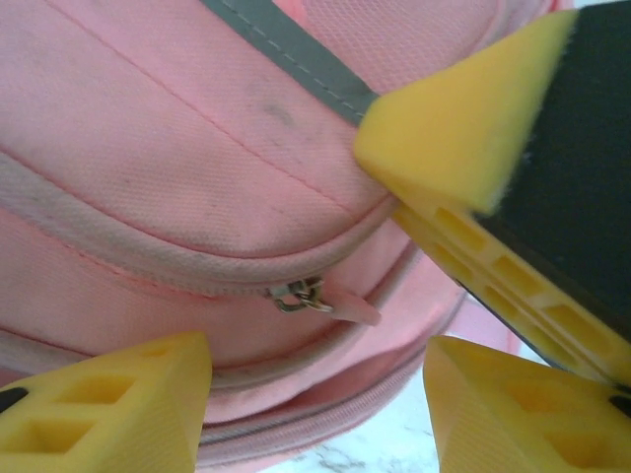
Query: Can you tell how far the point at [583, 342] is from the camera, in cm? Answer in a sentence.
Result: The point at [583, 342] appears at a camera distance of 6.1 cm.
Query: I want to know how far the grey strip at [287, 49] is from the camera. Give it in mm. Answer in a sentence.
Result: Seen from the camera, the grey strip at [287, 49] lies at a depth of 84 mm.
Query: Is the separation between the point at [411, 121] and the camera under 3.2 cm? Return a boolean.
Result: False
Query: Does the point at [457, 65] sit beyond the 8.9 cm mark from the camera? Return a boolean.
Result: False
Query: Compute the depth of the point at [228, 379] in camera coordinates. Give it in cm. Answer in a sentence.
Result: The point at [228, 379] lies at roughly 10.1 cm from the camera.
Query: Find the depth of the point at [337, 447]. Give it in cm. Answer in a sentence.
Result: Relative to the camera, the point at [337, 447] sits at a depth of 21.5 cm.
